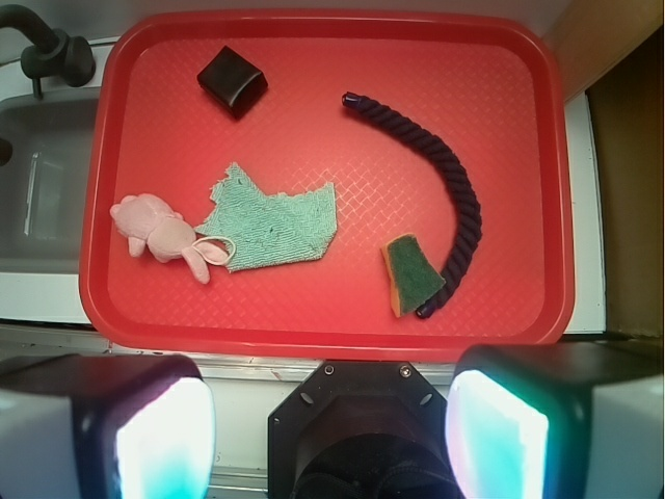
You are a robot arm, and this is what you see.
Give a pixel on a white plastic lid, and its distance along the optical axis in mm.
No white plastic lid visible
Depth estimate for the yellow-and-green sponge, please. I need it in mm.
About 273mm
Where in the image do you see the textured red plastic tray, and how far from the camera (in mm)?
[313, 313], 285mm
